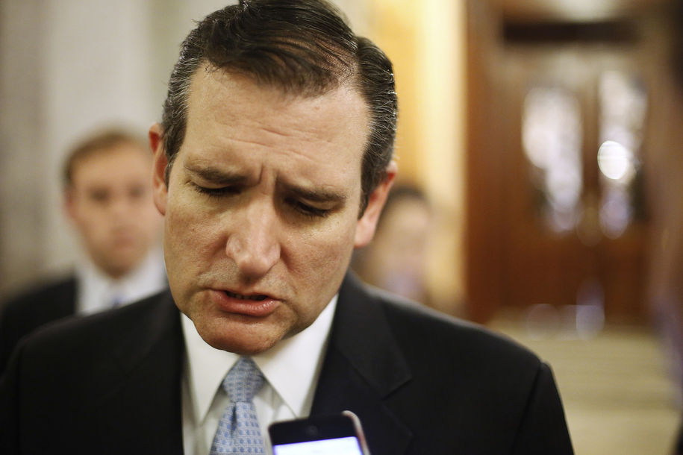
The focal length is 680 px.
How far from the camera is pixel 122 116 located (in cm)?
369

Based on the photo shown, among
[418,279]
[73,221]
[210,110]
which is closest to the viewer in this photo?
[210,110]

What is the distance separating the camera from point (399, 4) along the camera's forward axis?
5.83m

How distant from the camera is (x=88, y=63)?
12.0 feet

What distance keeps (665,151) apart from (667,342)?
1.46 feet

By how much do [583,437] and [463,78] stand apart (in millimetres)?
3935

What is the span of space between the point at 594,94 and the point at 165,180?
8.06 m

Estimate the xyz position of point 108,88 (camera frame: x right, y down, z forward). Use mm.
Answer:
(-1251, -748, 3666)

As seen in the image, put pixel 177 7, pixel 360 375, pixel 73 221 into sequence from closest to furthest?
1. pixel 360 375
2. pixel 73 221
3. pixel 177 7

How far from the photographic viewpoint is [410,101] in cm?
597

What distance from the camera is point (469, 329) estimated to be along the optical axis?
126cm

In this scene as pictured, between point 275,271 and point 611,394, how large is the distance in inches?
206

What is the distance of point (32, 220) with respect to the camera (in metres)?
3.59

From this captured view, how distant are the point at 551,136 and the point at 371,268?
5.82m

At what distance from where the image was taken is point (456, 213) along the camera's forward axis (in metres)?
7.00

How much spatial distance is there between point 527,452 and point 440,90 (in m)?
5.71

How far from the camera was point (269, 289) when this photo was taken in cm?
93

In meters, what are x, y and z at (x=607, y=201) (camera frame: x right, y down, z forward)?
(3.21, -0.31, 8.22)

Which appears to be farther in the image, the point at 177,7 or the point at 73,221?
the point at 177,7

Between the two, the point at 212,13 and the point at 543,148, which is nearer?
the point at 212,13

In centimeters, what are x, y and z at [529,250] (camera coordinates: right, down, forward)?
(232, 28, 840)

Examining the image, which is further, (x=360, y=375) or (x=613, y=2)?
(x=613, y=2)

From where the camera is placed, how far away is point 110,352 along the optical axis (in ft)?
4.11
